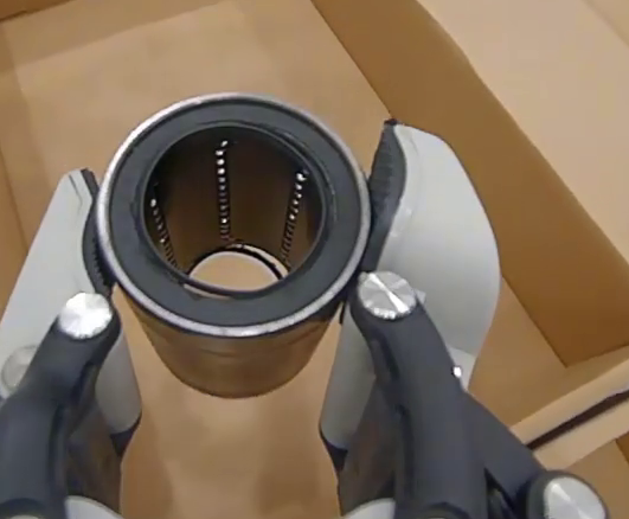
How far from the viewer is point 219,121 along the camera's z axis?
0.110m

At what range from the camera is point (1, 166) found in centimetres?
26.0

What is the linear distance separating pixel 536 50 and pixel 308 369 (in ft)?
0.620

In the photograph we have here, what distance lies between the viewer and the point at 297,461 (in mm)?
239

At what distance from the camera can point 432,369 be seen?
0.277 ft

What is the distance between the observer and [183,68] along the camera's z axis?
0.303m

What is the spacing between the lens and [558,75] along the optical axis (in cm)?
27.1

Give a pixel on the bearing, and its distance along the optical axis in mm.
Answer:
(228, 344), 101 mm

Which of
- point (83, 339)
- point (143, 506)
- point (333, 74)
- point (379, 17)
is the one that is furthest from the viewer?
point (333, 74)

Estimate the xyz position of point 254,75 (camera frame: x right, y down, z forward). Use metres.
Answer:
(-0.034, -0.103, 0.306)

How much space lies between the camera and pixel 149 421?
237mm

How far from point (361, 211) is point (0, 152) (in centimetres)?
24.0

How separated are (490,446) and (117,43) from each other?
0.983 feet

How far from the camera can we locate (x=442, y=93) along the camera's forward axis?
26.2 centimetres

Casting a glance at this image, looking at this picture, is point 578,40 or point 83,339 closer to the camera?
point 83,339

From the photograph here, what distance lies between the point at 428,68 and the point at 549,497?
8.82 inches

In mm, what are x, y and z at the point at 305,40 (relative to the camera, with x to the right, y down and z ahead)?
(-6, -127, 317)

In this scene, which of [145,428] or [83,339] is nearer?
[83,339]
